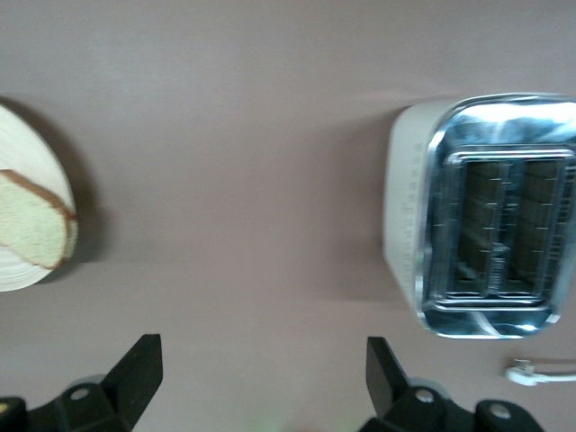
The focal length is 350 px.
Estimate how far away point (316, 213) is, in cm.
52.2
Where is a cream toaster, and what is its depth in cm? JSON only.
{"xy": [485, 217], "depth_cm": 34.6}
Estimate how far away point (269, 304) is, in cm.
56.9
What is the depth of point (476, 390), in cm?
60.1
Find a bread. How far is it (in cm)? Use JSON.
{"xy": [31, 220], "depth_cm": 50.8}
